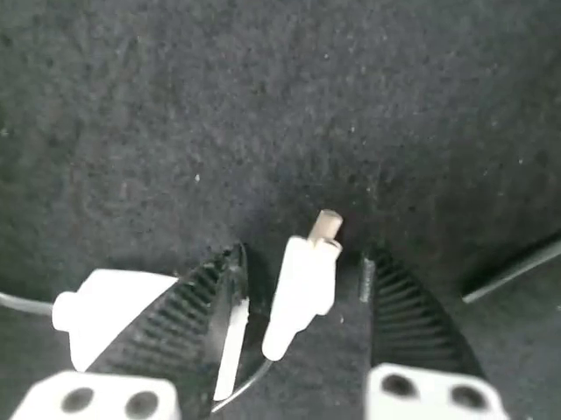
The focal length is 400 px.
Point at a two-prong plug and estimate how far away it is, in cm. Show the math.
Location: (302, 293)
Opposite edges: (278, 280), (334, 294)
Apparent size = sqrt((334 - 278)^2 + (294 - 280)^2) = 58 px
Physical size: about 1.6 cm
Distance = focal length * physical size / apparent size = 400 * 1.6 / 58 = 11.0 cm
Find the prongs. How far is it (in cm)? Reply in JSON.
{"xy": [324, 227], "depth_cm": 11.1}
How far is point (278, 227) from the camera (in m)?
0.114
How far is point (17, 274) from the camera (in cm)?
12.6
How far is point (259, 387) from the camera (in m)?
0.142
